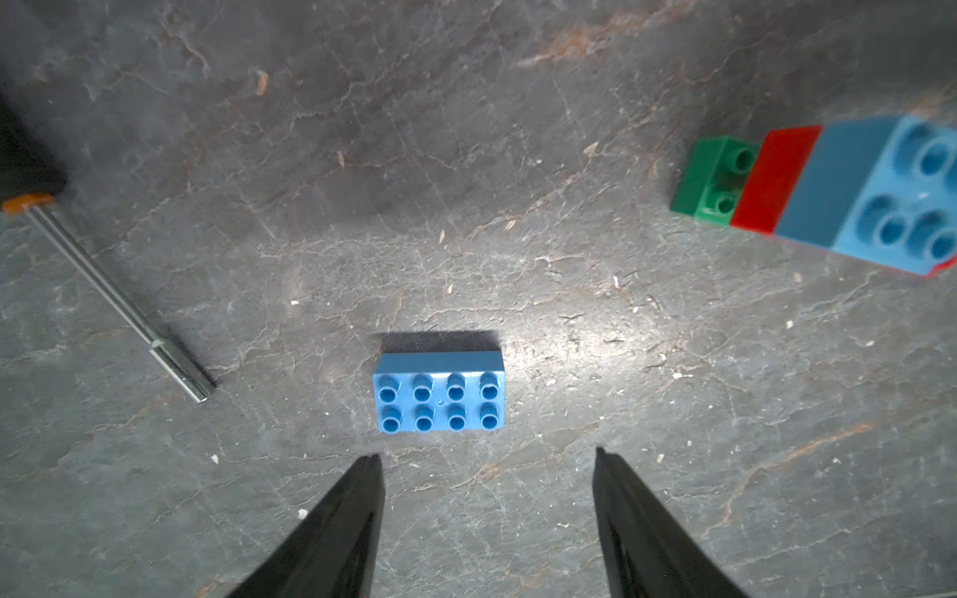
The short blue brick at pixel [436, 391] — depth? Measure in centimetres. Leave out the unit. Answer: 16.3
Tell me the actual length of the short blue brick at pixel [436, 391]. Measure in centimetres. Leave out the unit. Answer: 6.2
